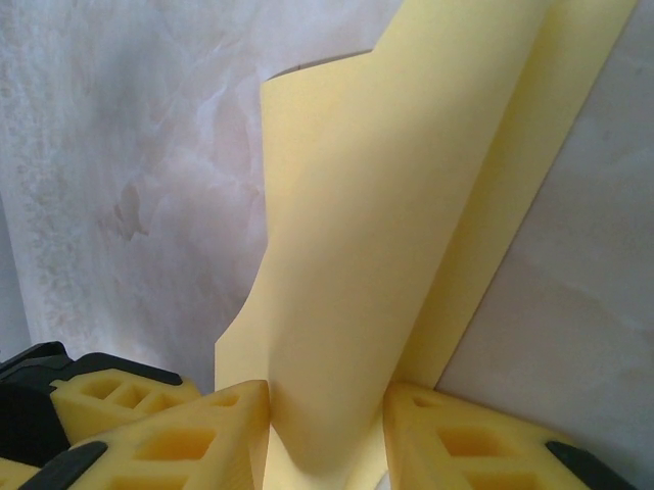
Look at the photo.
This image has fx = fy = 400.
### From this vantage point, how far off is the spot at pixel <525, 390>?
7.2 cm

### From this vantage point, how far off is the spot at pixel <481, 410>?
7.4 cm

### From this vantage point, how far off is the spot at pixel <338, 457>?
9.6 cm

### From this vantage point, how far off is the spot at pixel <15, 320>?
61.1 cm

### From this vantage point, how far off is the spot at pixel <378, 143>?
7.7 cm

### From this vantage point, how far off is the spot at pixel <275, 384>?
10.4 cm

